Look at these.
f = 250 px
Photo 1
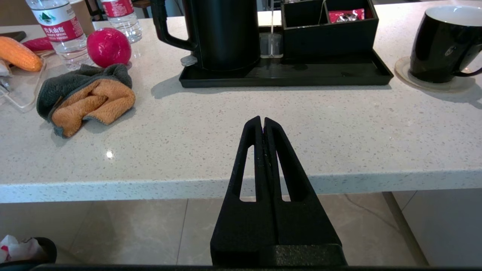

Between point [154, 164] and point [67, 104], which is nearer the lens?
Point [154, 164]
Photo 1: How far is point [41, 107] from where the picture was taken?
Roughly 36.2 centimetres
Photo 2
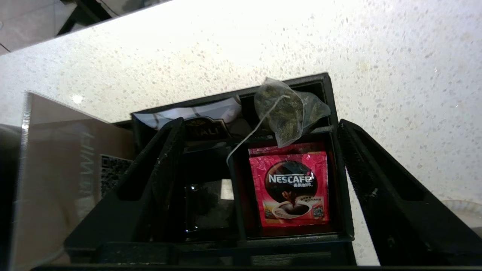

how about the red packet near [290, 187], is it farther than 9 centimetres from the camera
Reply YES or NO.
YES
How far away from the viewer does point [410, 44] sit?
Roughly 28.4 centimetres
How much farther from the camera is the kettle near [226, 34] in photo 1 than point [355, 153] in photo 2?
31.4 centimetres
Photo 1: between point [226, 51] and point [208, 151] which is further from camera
Point [226, 51]
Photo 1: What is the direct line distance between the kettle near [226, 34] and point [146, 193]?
Roughly 28.5 centimetres
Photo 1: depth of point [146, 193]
Roughly 30.9 centimetres
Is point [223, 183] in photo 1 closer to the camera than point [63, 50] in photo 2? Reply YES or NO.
YES
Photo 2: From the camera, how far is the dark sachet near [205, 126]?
Roughly 19.6 centimetres
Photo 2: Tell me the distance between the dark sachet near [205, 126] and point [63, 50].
Roughly 31.7 centimetres
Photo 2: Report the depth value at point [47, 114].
Roughly 15.3 centimetres
